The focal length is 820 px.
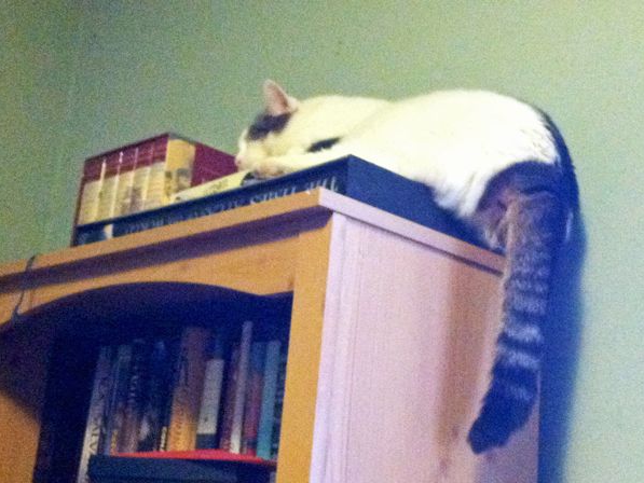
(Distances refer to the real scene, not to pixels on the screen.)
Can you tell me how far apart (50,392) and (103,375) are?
0.12m

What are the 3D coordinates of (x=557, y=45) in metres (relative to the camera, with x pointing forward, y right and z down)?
(1.12, 0.32, -0.27)

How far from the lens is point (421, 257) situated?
0.85 meters

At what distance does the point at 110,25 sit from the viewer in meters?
1.89

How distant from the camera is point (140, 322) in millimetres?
1321

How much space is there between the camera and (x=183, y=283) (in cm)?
92

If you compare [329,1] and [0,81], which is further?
[0,81]

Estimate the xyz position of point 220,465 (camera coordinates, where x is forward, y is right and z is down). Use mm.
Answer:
(923, -114, 251)

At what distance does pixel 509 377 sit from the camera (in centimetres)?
83

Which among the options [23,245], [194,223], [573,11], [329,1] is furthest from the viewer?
[23,245]

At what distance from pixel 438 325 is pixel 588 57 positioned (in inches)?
18.0

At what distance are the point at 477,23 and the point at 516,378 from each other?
60cm

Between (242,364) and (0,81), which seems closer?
(242,364)

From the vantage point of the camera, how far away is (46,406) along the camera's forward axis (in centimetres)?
133

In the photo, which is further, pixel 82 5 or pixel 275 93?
pixel 82 5

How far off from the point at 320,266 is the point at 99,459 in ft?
1.48

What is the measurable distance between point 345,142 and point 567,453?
0.46 meters

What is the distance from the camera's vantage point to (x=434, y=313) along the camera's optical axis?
0.85m

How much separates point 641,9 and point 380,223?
506mm

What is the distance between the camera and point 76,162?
1860 millimetres

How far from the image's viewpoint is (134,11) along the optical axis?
6.05 ft

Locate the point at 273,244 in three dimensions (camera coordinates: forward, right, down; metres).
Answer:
(0.82, -0.05, 0.00)

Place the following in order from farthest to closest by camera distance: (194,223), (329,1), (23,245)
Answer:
(23,245), (329,1), (194,223)
